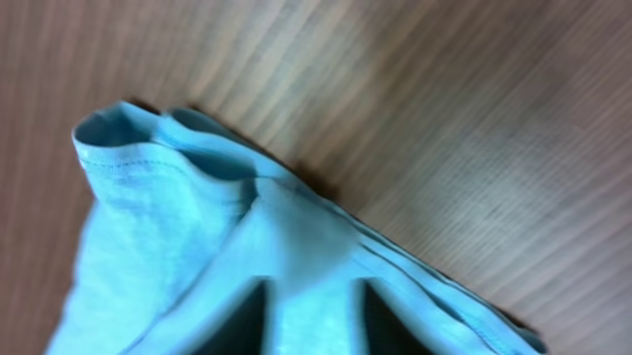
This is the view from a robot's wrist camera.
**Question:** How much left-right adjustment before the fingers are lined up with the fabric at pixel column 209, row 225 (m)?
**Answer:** left 0.047

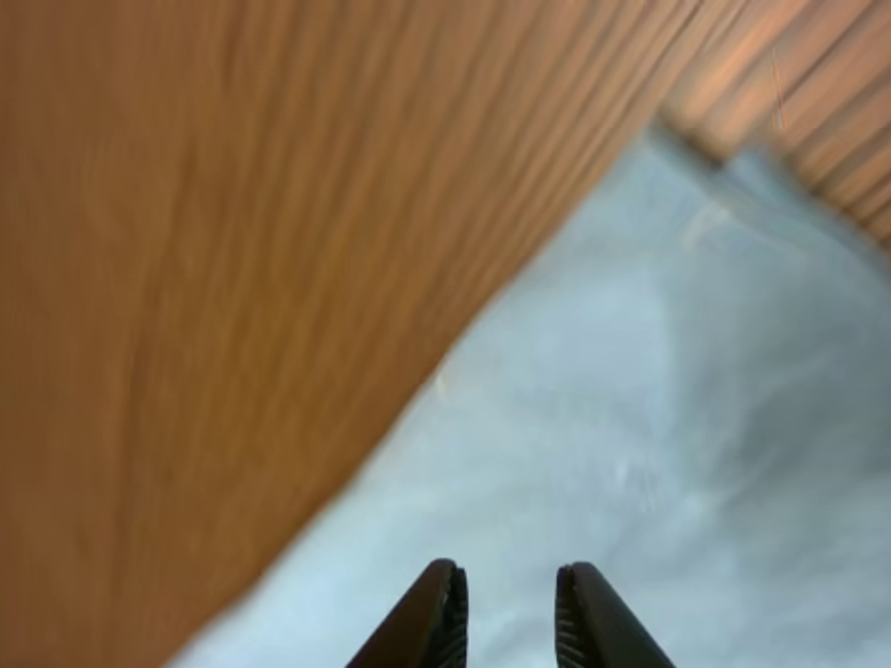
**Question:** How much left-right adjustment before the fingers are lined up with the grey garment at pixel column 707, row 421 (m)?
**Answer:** right 0.051

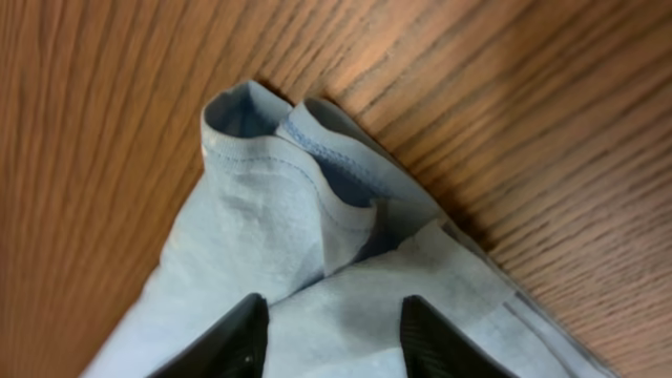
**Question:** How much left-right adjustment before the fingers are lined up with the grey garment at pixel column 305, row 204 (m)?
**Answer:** left 0.011

